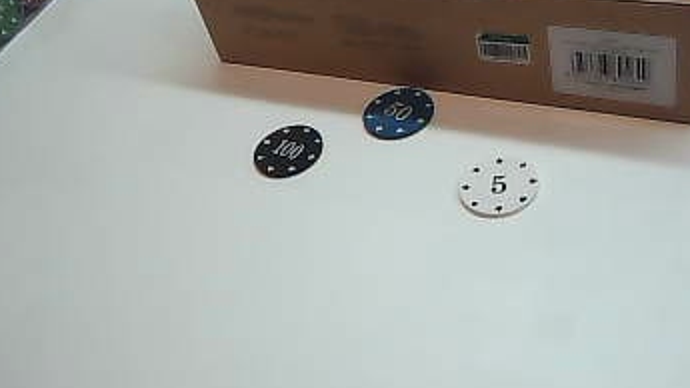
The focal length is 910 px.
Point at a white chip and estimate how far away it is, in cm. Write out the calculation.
Position in the image: (503, 185)
Endpoints: (459, 187), (539, 187)
Apparent size = 539 - 459 = 80 px
Actual size ≈ 3.8 cm
Depth = focal length * actual size / apparent size = 910 * 3.8 / 80 = 43.2 cm
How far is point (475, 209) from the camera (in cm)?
42.9
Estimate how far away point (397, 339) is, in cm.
39.0
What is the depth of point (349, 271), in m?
0.423
